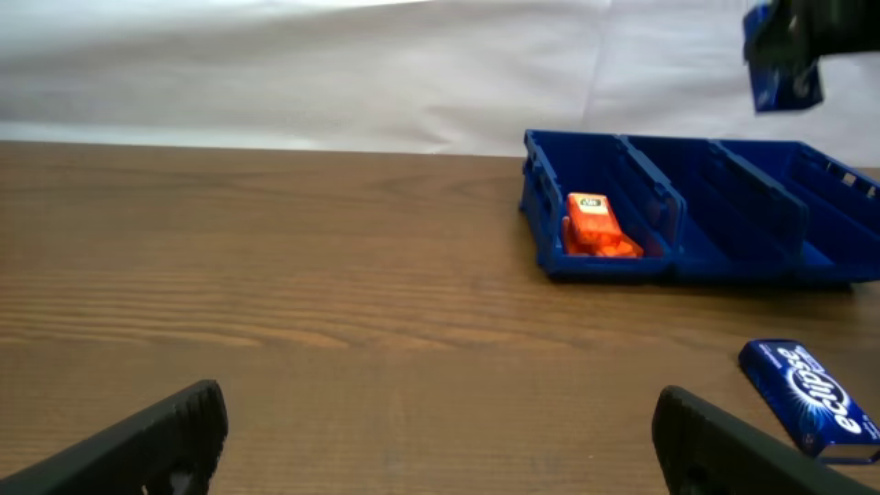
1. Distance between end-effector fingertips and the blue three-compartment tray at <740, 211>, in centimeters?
Something like 43 cm.
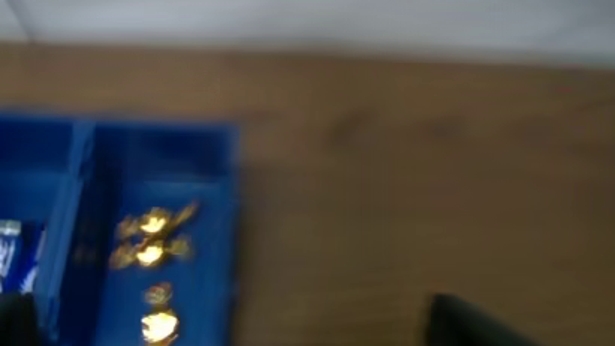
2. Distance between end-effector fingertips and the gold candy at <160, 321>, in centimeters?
Something like 26 cm.
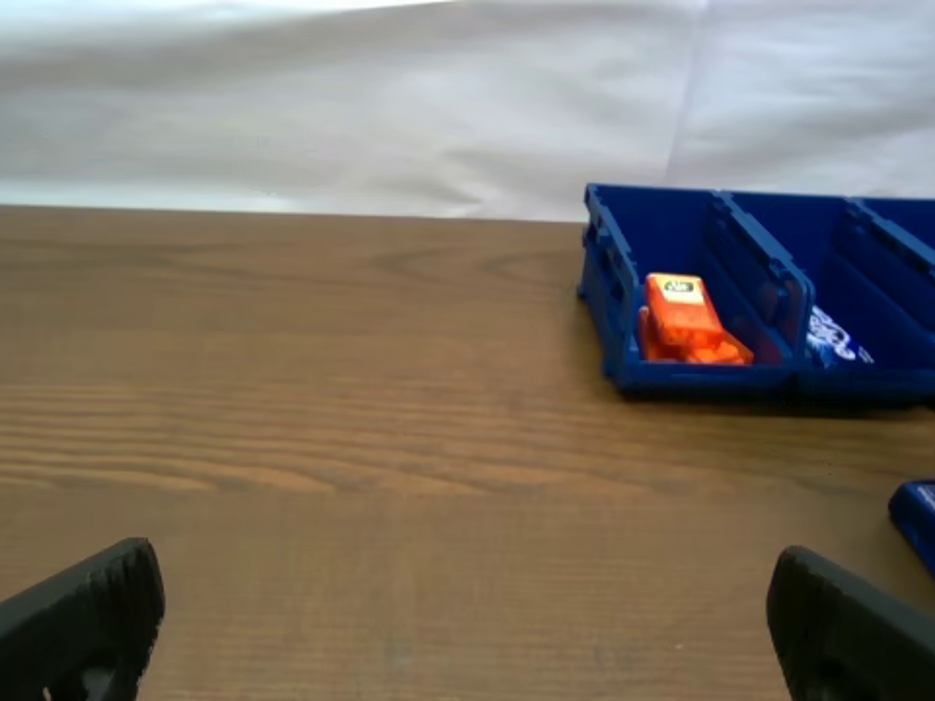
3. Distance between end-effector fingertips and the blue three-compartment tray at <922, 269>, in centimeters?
Something like 41 cm.
